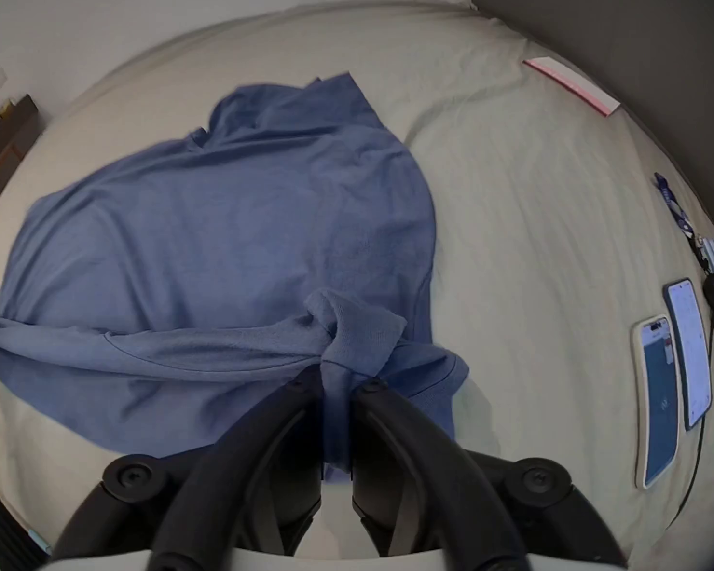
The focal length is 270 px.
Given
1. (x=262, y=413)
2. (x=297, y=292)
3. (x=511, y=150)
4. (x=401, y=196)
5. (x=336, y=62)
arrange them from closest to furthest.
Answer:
1. (x=262, y=413)
2. (x=297, y=292)
3. (x=401, y=196)
4. (x=511, y=150)
5. (x=336, y=62)

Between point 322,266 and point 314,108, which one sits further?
point 314,108

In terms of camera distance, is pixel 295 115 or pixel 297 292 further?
pixel 295 115

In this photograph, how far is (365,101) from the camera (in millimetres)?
259

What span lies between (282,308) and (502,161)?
254 mm

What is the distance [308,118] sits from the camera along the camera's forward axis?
255 millimetres

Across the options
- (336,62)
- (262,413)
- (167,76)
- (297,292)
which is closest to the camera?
(262,413)

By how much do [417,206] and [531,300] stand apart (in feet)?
0.38

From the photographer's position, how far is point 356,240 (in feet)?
0.65

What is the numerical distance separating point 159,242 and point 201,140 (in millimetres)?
140

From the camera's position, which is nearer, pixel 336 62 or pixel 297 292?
pixel 297 292

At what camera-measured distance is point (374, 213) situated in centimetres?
20.4

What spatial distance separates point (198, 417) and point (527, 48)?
35.88 inches

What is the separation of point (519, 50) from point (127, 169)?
835mm

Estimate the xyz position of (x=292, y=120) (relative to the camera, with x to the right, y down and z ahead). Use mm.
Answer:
(-70, -178, 254)

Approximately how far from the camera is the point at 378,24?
1.546ft

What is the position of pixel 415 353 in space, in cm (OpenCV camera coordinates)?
(3.2, 3.8, 14.8)

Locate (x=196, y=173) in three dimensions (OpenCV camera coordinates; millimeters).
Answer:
(-179, -121, 252)

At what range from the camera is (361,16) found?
52.0 cm

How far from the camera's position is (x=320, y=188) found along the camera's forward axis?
0.22m

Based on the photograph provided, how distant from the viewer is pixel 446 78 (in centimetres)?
32.1

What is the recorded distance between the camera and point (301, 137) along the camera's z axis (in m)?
0.25

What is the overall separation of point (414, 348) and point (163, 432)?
183 millimetres
